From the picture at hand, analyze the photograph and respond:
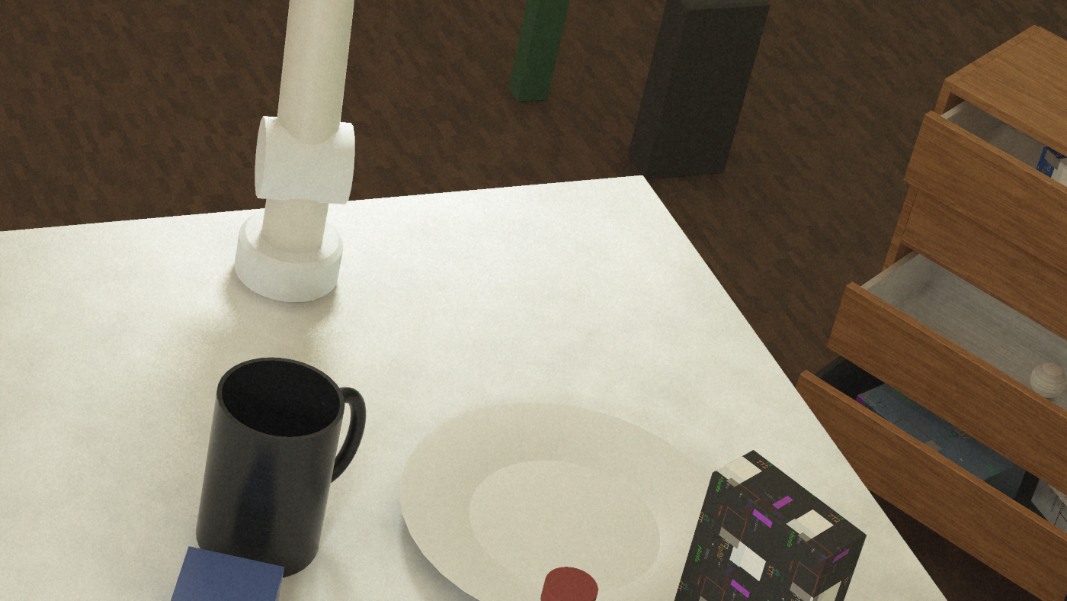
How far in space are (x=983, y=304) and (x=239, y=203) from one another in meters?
0.95

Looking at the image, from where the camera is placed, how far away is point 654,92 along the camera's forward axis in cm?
356.4

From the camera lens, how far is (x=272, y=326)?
1.86 m

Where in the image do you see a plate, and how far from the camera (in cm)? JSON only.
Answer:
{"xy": [552, 502], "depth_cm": 175.6}

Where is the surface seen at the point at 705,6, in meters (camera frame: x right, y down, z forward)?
(0.223, -0.381, 3.469)

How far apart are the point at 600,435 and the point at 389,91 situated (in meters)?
1.92

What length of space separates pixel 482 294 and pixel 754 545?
446 millimetres

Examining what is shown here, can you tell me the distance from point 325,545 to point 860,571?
14.04 inches

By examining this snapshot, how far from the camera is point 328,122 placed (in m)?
1.82

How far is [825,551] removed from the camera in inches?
59.48

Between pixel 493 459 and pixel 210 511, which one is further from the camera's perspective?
pixel 493 459

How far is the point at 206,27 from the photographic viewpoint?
3.72 metres

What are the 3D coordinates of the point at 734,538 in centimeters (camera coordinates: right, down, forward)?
(11.7, 13.8, 155.4)

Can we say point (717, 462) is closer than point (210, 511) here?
No

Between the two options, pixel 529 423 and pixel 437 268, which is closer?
pixel 529 423

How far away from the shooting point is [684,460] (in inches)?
70.86

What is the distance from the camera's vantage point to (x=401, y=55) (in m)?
3.76

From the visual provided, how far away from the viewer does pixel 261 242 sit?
1.87 metres
